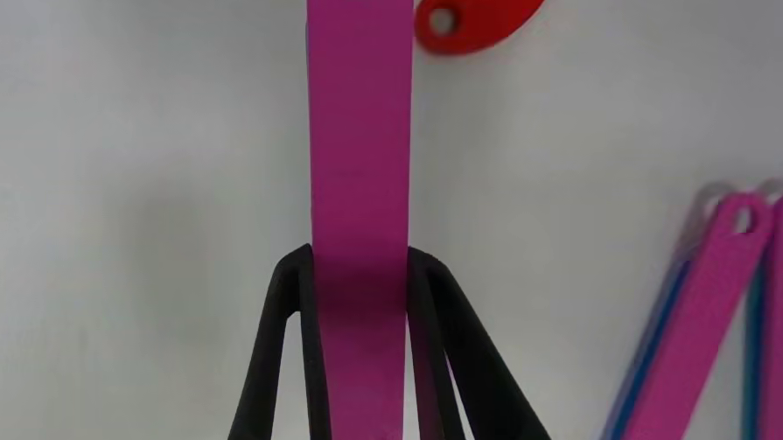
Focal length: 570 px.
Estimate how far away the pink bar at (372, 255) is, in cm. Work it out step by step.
Physical size ≈ 2.0 cm
Endpoints: (313, 255), (407, 255)
Size in pixels = 407 - 313 = 94 px
Distance from the camera = focal length · physical size / size in pixels = 570 · 2.0 / 94 = 12.1 cm
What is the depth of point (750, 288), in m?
0.196
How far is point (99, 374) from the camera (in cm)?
17.8
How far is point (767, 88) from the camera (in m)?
0.189
